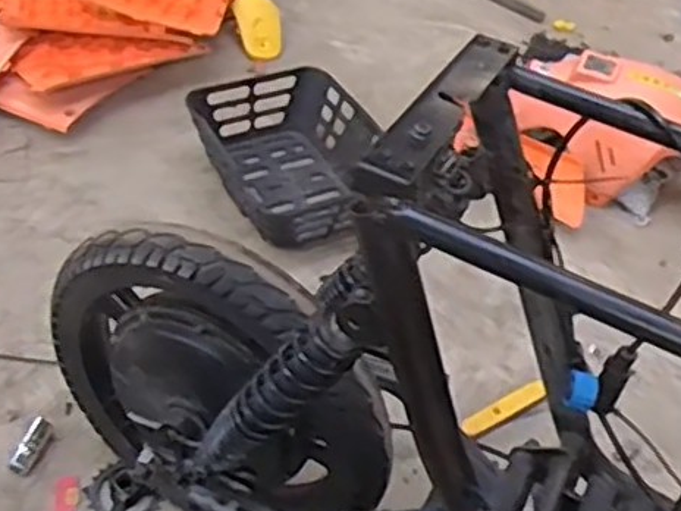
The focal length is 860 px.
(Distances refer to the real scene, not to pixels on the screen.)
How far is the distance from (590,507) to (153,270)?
423 mm

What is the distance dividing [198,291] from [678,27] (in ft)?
5.249

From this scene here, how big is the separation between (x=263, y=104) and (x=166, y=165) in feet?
0.645

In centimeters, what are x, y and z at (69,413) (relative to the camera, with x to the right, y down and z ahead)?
(-34.4, 20.0, 107.9)

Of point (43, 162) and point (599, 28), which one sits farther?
point (599, 28)

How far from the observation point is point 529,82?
2.130 feet

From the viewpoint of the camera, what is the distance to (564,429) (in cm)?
80.0

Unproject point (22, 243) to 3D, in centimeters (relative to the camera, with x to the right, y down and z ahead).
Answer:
(-48.0, -1.9, 127.3)

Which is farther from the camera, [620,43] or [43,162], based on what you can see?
[620,43]

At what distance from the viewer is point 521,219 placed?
70.5 cm

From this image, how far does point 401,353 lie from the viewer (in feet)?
1.839

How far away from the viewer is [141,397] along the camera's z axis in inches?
33.92

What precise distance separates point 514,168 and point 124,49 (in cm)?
100.1

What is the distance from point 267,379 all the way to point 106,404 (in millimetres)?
371

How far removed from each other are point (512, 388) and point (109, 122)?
786 millimetres

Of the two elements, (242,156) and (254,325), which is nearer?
(254,325)

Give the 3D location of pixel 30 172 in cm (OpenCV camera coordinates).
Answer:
(-50.2, -13.4, 136.0)

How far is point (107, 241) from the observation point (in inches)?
31.76

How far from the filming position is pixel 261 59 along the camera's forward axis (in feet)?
5.342

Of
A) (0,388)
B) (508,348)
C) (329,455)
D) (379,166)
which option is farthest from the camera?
(508,348)

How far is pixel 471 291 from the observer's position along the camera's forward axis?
4.339ft

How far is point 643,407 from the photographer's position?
1.220 meters

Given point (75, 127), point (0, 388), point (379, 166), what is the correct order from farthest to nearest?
point (75, 127) → point (0, 388) → point (379, 166)
